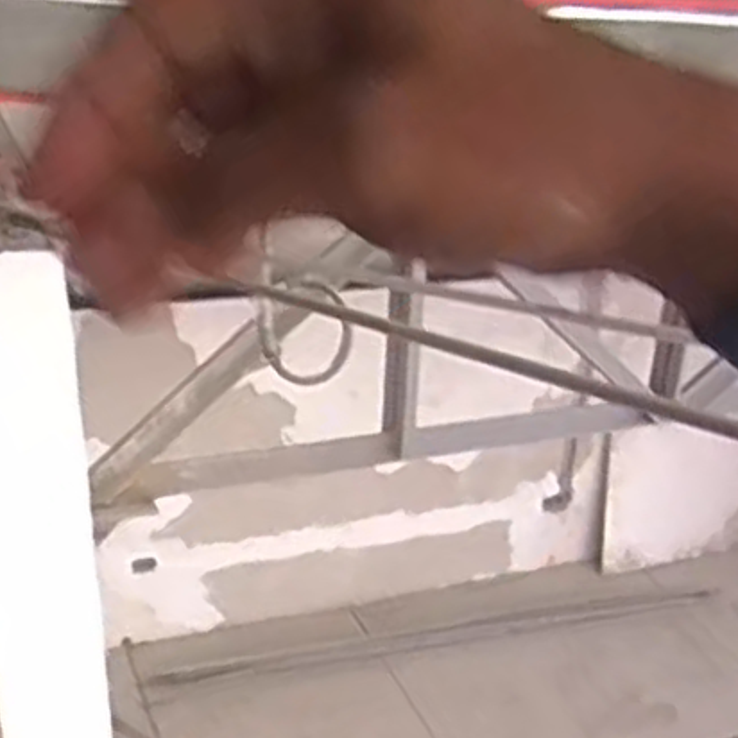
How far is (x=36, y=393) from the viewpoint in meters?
2.114

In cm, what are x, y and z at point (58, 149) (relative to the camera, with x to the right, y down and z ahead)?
(-7.0, -4.8, 26.3)

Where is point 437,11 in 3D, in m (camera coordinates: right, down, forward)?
(0.014, -0.070, 0.232)

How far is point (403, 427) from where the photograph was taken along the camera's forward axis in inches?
102.28

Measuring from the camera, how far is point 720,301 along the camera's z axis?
261 mm

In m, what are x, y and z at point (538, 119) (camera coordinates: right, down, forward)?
(0.034, -0.049, 0.229)

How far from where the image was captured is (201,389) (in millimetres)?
2288

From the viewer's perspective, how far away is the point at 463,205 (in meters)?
0.230

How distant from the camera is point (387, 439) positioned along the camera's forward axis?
272.5 cm

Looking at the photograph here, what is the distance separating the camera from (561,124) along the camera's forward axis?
230 mm

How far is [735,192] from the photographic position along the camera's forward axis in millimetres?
238

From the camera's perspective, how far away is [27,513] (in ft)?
7.319
